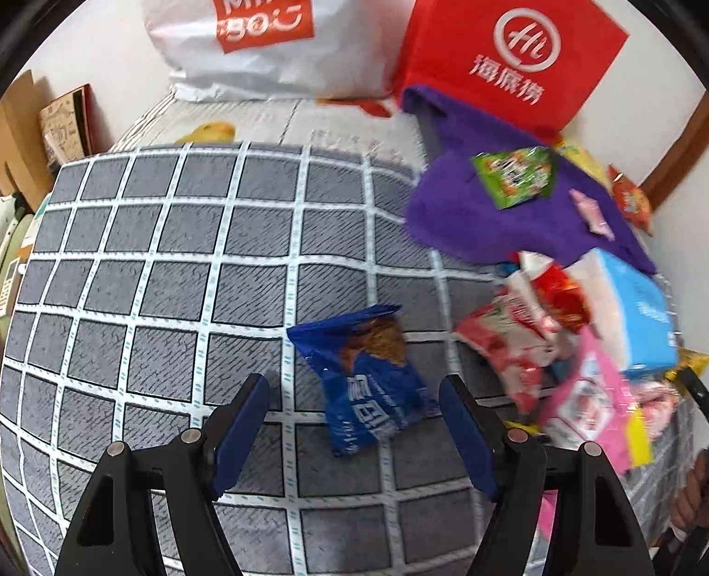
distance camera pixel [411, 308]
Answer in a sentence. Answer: It's about 15.1cm away.
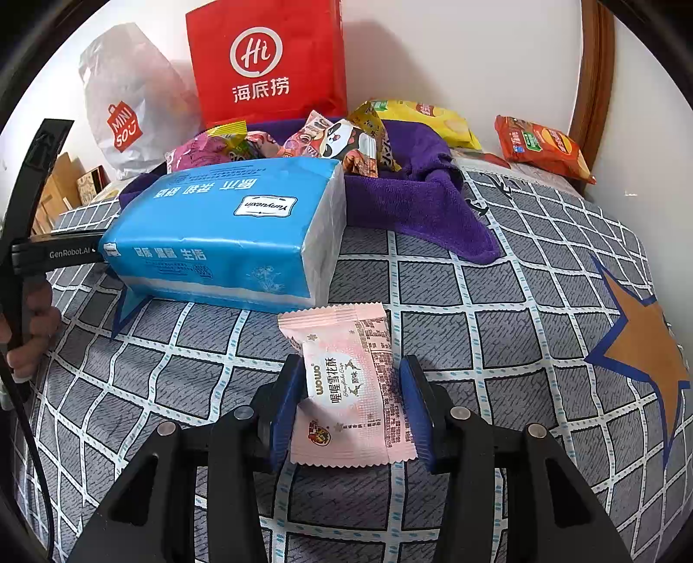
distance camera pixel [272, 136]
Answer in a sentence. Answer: It's about 32.2cm away.
